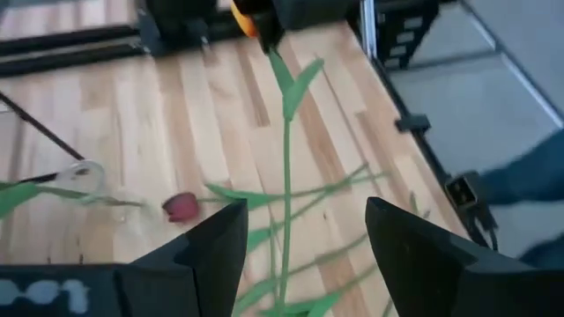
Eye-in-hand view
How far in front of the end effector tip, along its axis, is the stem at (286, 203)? About 29 cm
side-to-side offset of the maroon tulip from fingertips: Left by 15 cm
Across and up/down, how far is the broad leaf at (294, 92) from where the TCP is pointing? Left by 0 cm and up by 2 cm
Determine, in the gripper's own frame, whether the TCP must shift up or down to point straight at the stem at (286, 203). Down
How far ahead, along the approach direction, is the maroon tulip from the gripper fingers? About 25 cm
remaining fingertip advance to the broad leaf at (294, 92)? About 19 cm
